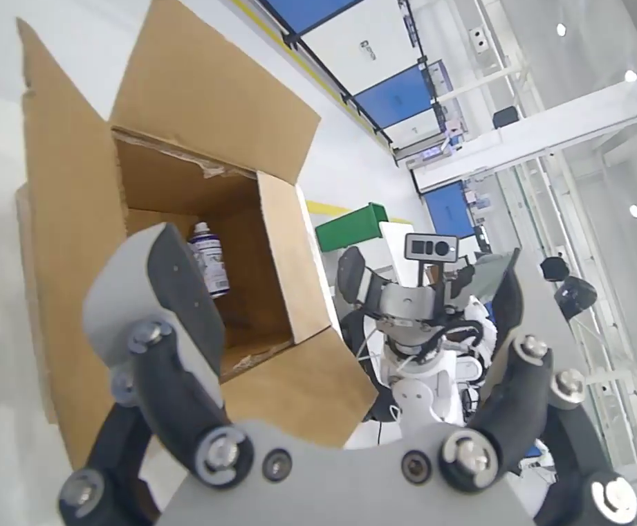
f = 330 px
> If you measured straight from point (x=294, y=419) to point (x=416, y=312) with a ruler, what would you get?
Options: 0.352 metres | 0.163 metres | 0.076 metres
0.163 metres
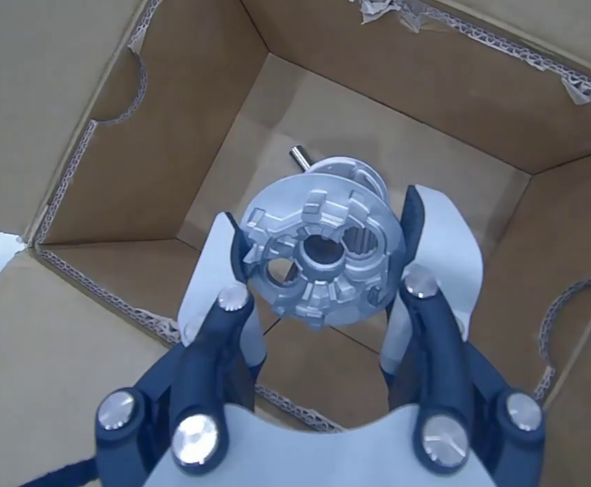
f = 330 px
> If you measured straight from the brown box at (x=458, y=102) to the metal hub at (x=320, y=260) with a ruler, what would you get?
Options: 0.104 metres | 0.192 metres
0.192 metres
